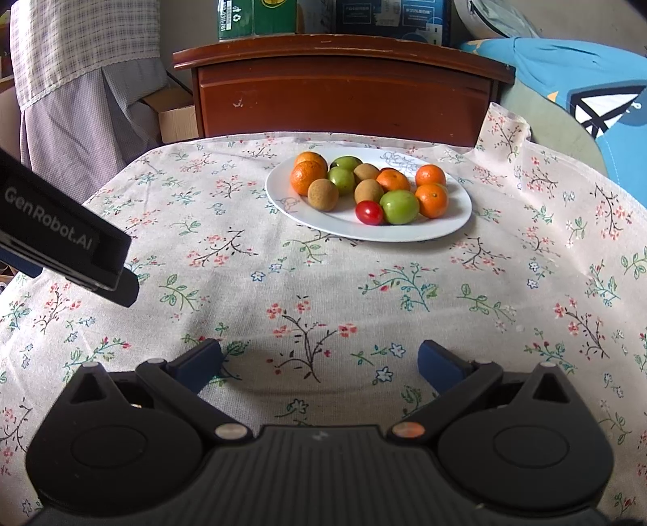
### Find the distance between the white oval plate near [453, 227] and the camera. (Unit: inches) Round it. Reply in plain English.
From the viewpoint of this photo, the white oval plate near [453, 227] is 9 inches away.

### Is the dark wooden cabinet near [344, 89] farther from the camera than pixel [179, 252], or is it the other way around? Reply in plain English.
Measured from the camera, the farther of the dark wooden cabinet near [344, 89] and pixel [179, 252] is the dark wooden cabinet near [344, 89].

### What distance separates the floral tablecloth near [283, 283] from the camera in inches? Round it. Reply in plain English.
From the lens, the floral tablecloth near [283, 283] is about 8 inches away.

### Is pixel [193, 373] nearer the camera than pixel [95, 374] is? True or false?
false

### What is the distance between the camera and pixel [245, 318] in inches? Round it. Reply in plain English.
From the viewpoint of this photo, pixel [245, 318] is 7 inches away.

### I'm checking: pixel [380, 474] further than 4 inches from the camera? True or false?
false

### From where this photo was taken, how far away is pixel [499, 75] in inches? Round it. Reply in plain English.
From the lens, pixel [499, 75] is about 12 inches away.

